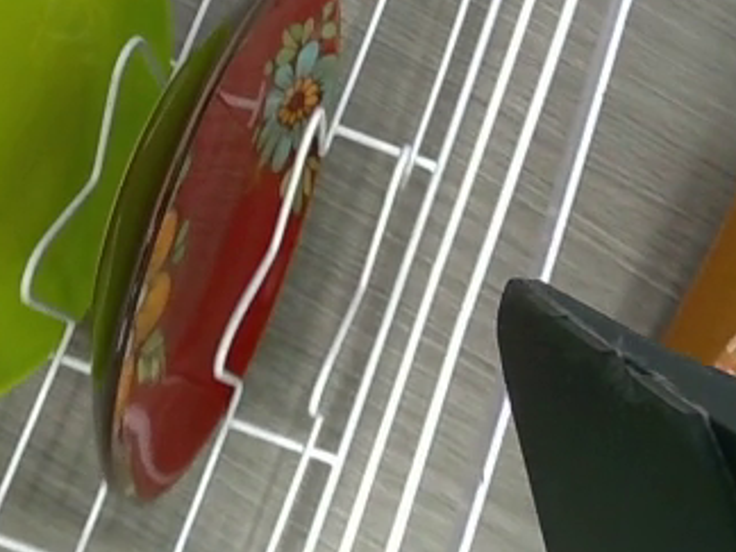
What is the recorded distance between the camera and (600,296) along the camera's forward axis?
36.1 cm

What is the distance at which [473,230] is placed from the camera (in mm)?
351

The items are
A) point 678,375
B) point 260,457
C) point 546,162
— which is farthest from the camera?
point 546,162

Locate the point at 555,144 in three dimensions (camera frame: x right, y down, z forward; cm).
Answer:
(7.4, -5.3, 36.1)

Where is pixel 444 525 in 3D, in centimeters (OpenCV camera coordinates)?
(2.7, 9.1, 34.1)

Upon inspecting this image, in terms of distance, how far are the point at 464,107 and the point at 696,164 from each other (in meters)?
0.10

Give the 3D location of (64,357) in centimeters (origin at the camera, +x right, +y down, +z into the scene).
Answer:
(-10.9, 2.9, 31.4)

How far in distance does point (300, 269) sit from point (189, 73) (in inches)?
5.36

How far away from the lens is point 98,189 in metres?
0.27

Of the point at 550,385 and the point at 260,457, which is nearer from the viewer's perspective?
the point at 550,385

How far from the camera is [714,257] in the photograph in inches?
14.29

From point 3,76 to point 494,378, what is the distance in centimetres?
21.1

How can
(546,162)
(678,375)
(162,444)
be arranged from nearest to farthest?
(678,375) < (162,444) < (546,162)

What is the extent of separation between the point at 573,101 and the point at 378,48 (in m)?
0.08

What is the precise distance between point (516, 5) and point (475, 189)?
79 mm

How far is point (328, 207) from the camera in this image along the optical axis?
0.34 m

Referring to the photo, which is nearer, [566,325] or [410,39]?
[566,325]

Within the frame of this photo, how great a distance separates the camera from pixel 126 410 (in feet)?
0.70

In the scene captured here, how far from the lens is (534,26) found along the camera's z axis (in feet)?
1.19

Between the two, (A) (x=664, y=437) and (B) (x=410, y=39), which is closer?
(A) (x=664, y=437)

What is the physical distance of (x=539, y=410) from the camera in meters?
0.14

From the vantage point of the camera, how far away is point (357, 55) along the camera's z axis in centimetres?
34.4
